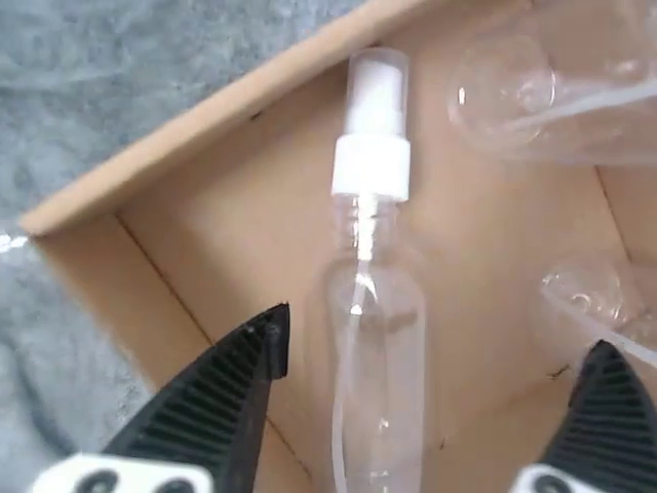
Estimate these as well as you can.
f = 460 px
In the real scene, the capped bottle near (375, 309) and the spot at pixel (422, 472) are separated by seven centimetres, point to point.
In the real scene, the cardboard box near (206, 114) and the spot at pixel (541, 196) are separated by thirteen centimetres, point to point.
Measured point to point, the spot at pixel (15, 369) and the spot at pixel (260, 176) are ten centimetres apart.
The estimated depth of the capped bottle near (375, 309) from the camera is seventeen centimetres.
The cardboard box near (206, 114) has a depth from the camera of eleven centimetres.
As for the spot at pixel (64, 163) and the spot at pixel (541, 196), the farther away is the spot at pixel (541, 196).
